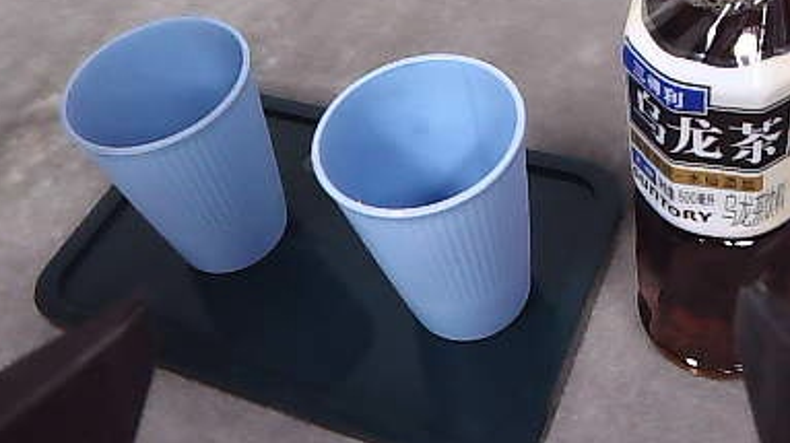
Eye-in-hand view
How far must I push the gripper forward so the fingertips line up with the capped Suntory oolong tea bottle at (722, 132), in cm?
Only counting the approach direction, the capped Suntory oolong tea bottle at (722, 132) is forward of the fingertip plane by 14.6 cm.
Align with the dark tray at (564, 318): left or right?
Compared with the jaws, the dark tray at (564, 318) is off to the right.
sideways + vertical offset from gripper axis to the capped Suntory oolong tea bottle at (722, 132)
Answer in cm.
The alignment correction needed for the capped Suntory oolong tea bottle at (722, 132) in the gripper's frame is 8.1 cm to the right and 3.6 cm down.
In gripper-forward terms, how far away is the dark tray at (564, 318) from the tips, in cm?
Along where the gripper points, the separation between its tips and the dark tray at (564, 318) is 23.5 cm.
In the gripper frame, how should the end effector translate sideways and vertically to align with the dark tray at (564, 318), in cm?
The sideways and vertical offset from the gripper's axis to the dark tray at (564, 318) is 5.1 cm to the right and 16.2 cm down.
